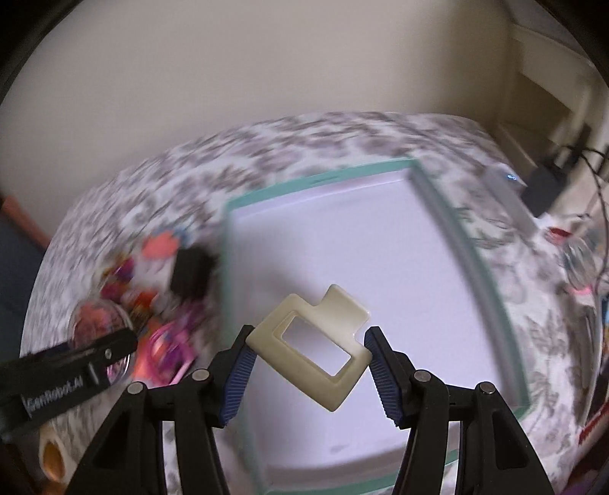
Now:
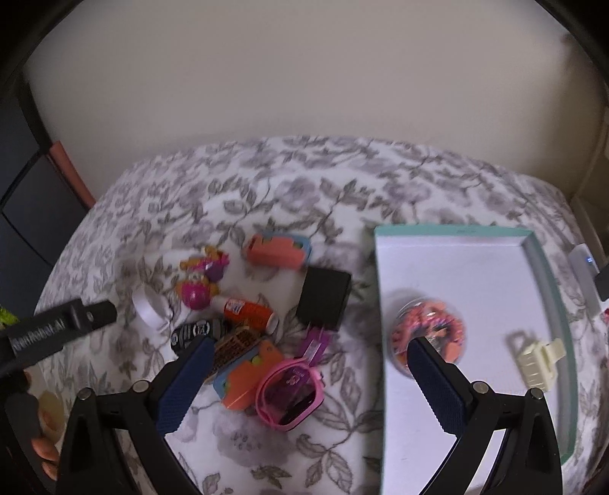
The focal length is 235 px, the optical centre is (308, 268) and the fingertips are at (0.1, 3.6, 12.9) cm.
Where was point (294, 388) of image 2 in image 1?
[173, 354]
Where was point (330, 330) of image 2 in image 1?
[199, 300]
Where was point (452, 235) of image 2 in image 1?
[310, 187]
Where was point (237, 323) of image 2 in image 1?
[137, 310]
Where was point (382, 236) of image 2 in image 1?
[236, 209]
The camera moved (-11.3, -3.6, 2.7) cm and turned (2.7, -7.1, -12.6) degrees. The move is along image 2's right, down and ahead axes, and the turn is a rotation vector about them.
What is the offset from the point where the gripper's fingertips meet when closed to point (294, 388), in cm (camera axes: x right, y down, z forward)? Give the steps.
Same point in image 1: (173, 354)
Lens distortion: too large to triangulate
Estimated depth: about 17.9 cm
Right of the camera: about -1.2 cm
Down from the camera: about 10.1 cm
From the fingertips = (right, down, depth) - fingertips = (-1.2, 10.1, 17.9) - (0.1, 3.6, 12.9) = (-1.3, 6.5, 5.0) cm
Would closing now pinch that exact spot? no
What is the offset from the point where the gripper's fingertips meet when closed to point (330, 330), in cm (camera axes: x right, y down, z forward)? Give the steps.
Same point in image 1: (199, 300)
Lens distortion: too large to triangulate
Estimated depth: about 21.3 cm
Right of the camera: about 2.0 cm
Down from the camera: about 5.8 cm
From the fingertips = (right, down, depth) - fingertips = (2.0, 5.8, 21.3) - (0.1, 3.6, 12.9) = (1.9, 2.2, 8.4) cm
Would closing now pinch that exact spot? no
